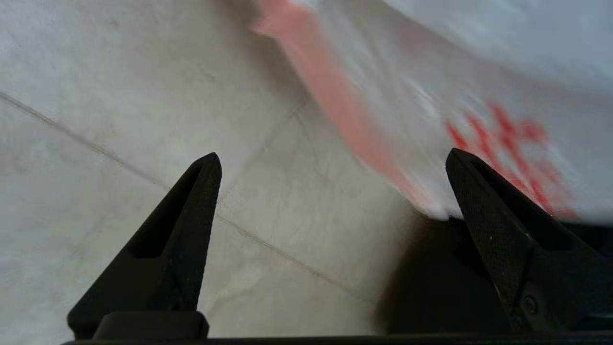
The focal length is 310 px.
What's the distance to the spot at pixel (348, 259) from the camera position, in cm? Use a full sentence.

The spot at pixel (348, 259) is at a depth of 41.1 cm.

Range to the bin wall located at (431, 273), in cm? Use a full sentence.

In camera coordinates, the bin wall located at (431, 273) has a depth of 45.2 cm.

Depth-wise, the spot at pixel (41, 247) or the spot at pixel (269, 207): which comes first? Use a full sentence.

Of the spot at pixel (41, 247) and the spot at pixel (269, 207), the one in front from the camera's view is the spot at pixel (41, 247).

